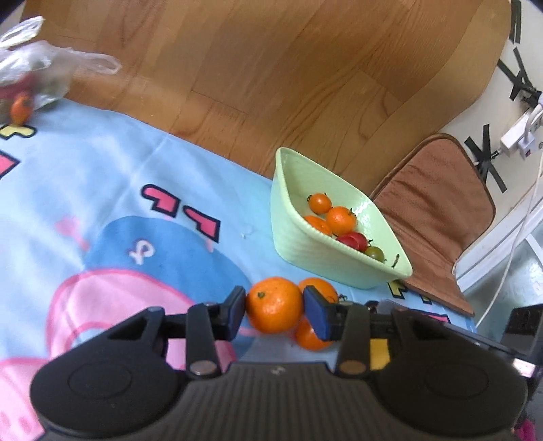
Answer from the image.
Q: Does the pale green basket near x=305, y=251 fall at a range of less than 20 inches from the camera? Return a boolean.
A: true
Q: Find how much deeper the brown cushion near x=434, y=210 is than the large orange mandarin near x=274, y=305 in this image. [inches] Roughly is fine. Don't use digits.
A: eleven inches
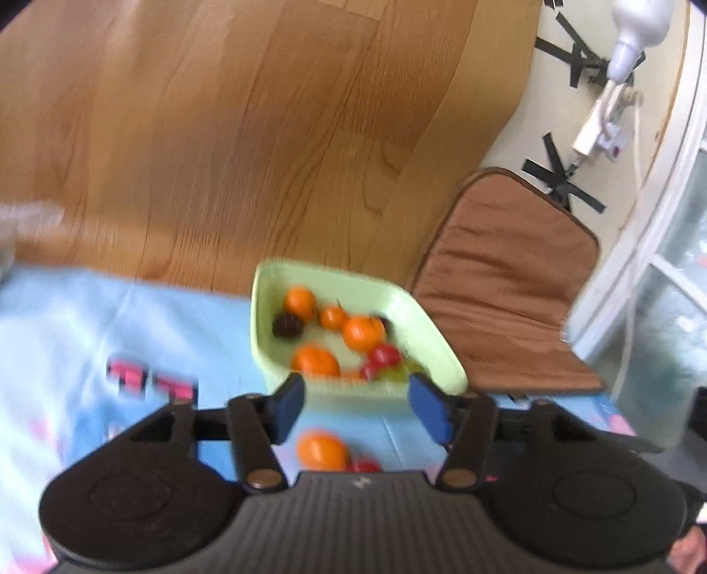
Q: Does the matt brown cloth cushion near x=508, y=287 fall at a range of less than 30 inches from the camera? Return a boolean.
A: true
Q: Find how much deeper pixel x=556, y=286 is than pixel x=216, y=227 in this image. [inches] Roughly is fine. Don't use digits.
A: six inches
